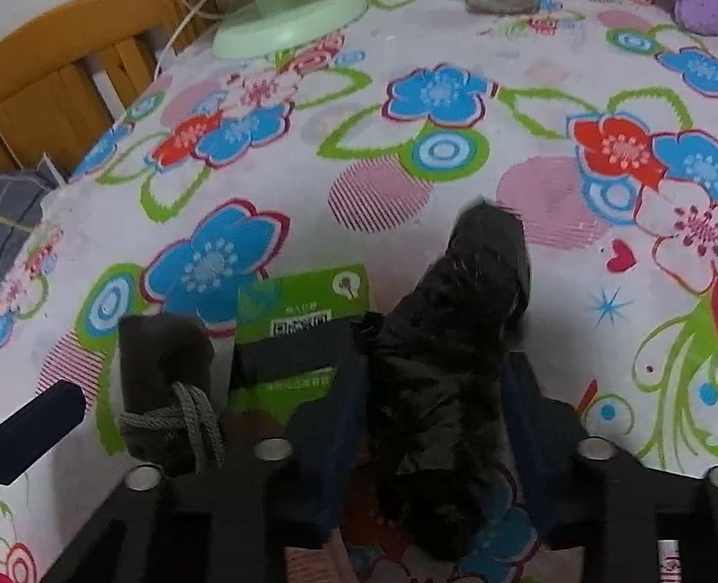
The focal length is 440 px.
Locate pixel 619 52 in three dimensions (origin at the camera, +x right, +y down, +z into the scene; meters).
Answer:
(0.196, -0.184, 0.261)

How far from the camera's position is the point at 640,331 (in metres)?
0.144

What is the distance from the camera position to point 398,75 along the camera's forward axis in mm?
289

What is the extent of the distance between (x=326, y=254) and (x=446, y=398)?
0.110m

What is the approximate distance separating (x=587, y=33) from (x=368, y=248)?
281mm

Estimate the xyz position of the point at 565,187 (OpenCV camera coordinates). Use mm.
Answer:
(99, -50, 193)

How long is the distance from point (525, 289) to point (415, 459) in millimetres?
62

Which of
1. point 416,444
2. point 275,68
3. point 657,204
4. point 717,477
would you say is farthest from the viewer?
point 275,68

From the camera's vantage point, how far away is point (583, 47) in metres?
0.274

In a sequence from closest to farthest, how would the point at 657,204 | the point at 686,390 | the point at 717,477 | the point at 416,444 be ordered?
the point at 717,477 → the point at 416,444 → the point at 686,390 → the point at 657,204

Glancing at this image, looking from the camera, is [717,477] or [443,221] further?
[443,221]

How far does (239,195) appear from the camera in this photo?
0.245 m

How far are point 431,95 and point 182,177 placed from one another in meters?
0.174

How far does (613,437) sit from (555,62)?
0.262 meters

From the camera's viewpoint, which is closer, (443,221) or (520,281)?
(520,281)

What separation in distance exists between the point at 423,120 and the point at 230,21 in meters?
0.313

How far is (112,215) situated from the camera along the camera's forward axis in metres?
0.270

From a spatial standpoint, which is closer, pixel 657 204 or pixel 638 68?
pixel 657 204

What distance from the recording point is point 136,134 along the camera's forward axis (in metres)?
0.336

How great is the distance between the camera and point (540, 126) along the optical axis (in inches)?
8.84

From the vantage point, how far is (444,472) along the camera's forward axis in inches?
3.85

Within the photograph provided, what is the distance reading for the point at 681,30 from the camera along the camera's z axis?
275 mm

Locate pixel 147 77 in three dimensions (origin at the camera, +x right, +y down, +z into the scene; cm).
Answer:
(-34.6, -32.0, 57.9)
